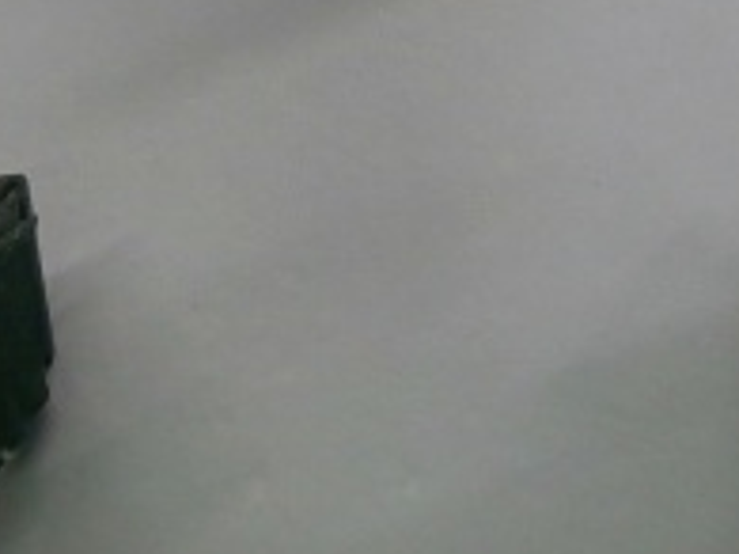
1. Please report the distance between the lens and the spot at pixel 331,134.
About 112 mm.
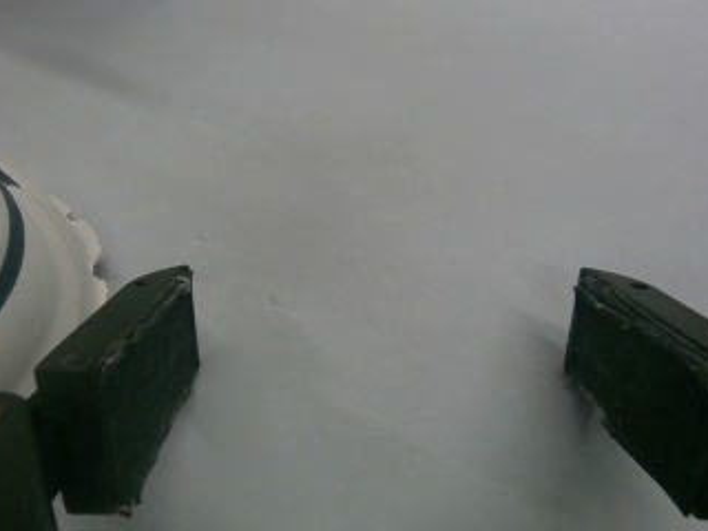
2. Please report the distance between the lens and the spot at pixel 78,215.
About 127 mm.
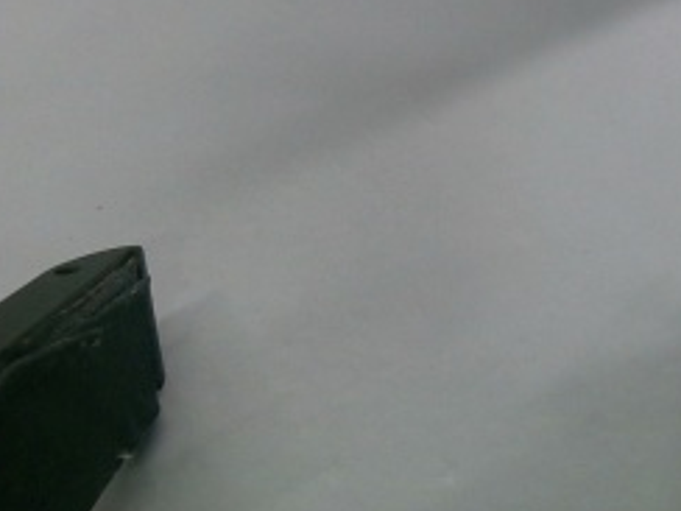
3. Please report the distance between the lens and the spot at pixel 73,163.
About 109 mm.
